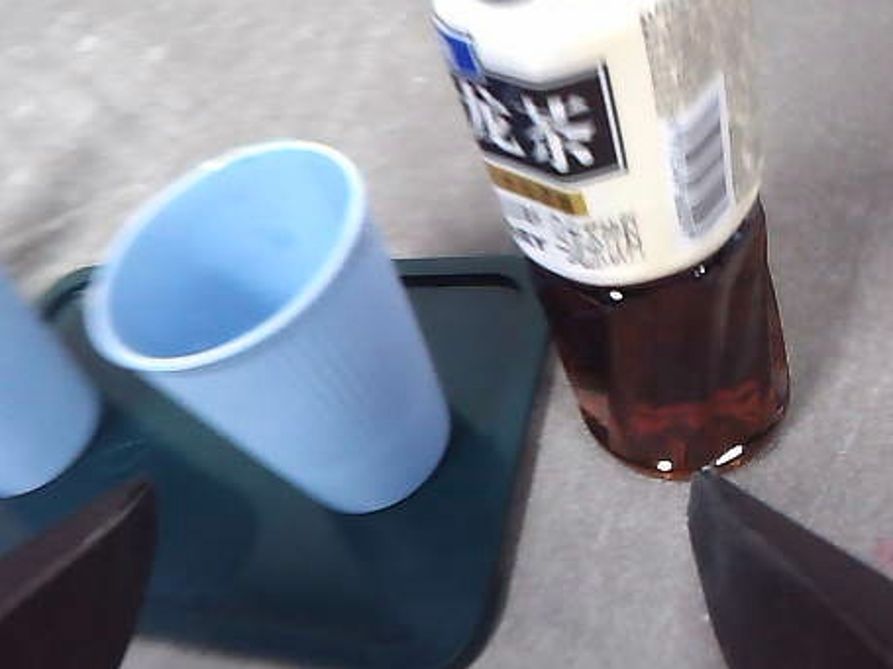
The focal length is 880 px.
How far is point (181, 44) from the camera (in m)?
0.562
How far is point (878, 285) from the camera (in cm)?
29.0
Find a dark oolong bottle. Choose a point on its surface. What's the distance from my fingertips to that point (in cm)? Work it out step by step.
Where the fingertips would meet: pixel (429, 504), depth ≈ 12.3 cm
Dark oolong bottle: pixel (623, 199), depth ≈ 16.9 cm
Forward = object depth − fingertip depth = 16.9 − 12.3 = 4.6 cm
Right of the fingertips ≈ 3.7 cm
Down from the fingertips ≈ -4.7 cm
Distance = √(forward² + right² + down²) = √(4.6² + 3.7² + (-4.7)²) = 7.5 cm
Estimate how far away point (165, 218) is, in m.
0.271
